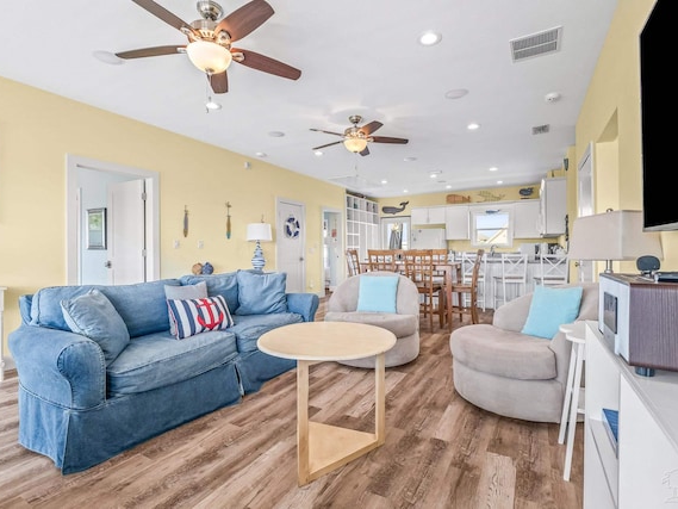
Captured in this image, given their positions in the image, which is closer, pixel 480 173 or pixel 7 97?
pixel 7 97

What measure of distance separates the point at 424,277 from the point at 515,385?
103 inches

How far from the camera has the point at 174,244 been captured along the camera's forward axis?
15.5 feet

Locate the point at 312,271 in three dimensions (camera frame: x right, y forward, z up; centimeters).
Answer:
(-54, 748, -35)

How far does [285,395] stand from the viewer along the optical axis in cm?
265

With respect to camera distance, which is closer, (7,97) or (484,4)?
(484,4)

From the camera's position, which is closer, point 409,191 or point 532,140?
point 532,140

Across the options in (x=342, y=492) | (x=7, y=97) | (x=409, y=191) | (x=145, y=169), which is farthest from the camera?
(x=409, y=191)

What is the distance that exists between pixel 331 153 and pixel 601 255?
454 cm

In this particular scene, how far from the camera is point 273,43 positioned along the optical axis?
269 cm

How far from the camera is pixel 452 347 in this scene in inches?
101

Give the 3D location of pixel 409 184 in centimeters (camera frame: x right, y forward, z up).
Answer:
(164, 821, 163)

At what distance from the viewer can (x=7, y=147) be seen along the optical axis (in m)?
3.25

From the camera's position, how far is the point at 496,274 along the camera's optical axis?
19.3 ft

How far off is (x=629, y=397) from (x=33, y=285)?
4.44 metres

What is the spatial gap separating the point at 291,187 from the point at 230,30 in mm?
4677

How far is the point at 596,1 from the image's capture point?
2190 millimetres

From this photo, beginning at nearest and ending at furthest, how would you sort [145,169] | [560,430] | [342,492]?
1. [342,492]
2. [560,430]
3. [145,169]

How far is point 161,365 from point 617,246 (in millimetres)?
2459

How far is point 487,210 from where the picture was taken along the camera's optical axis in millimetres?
8513

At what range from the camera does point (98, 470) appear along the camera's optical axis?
1791mm

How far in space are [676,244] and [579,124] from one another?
3.05 meters

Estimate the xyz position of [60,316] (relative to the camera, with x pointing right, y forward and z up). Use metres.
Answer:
(-1.63, 2.11, -0.36)
